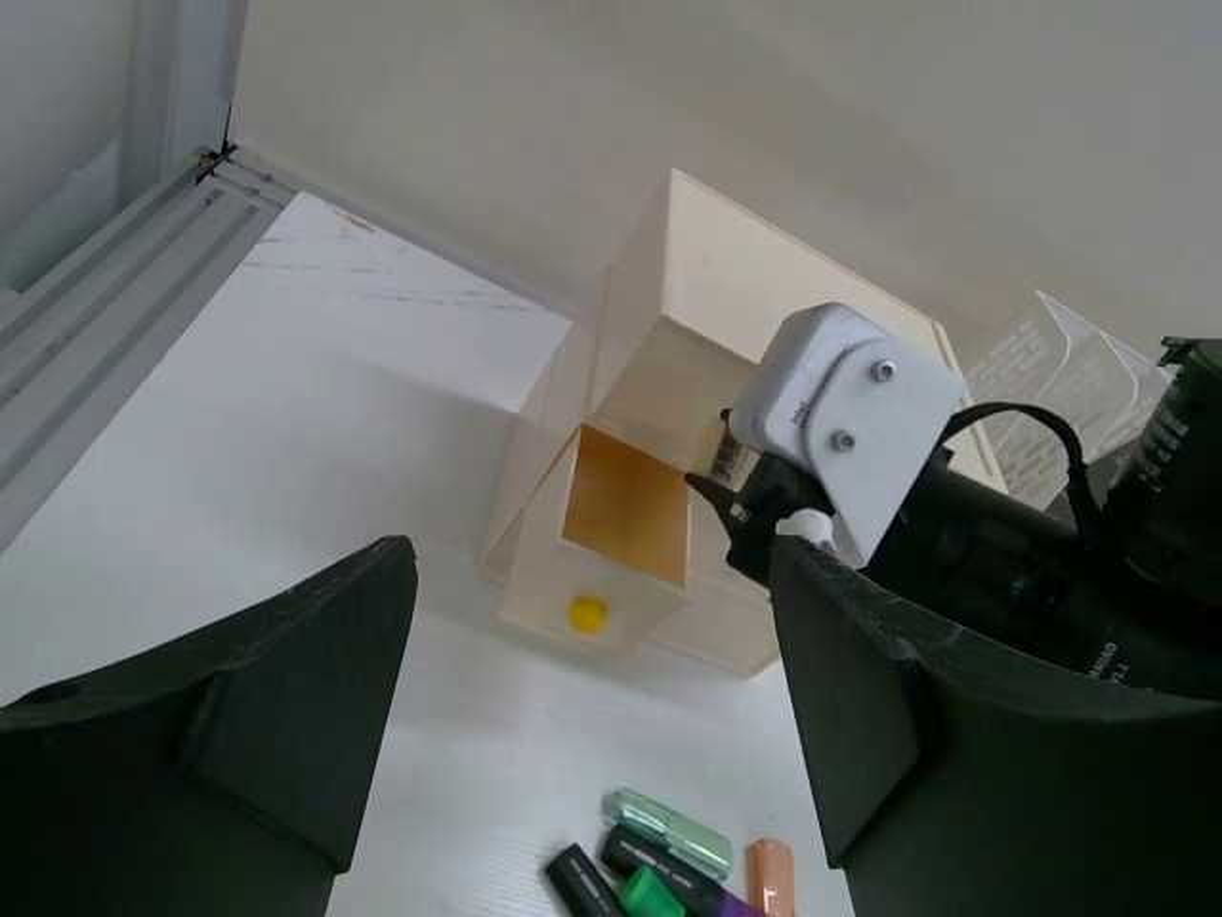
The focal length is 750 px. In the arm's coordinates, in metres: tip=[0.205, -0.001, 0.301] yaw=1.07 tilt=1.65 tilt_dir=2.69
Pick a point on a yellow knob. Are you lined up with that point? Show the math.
Yellow knob: pixel (587, 612)
Spot straight below the gripper: (291, 910)
Offset right in the picture ≈ 0.086 m
Offset up in the picture ≈ 0.116 m
Picture right, in the arm's axes = (cos(yaw), sin(yaw)) = (cos(1.07), sin(1.07)) = (0.480, 0.877)
Picture up, in the arm's axes = (-sin(yaw), cos(yaw)) = (-0.877, 0.480)
Move = offset right × picture right + offset up × picture up = 0.086 × (0.480, 0.877) + 0.116 × (-0.877, 0.480) = (-0.060, 0.131) m
Goal = tip + move = (0.205, -0.001) + (-0.060, 0.131) = (0.145, 0.130) m
Length of the move = √((-0.060)² + 0.131²) = 0.144 m
Lined up (within 0.02 m)? 0.144 ≥ 0.02, so no
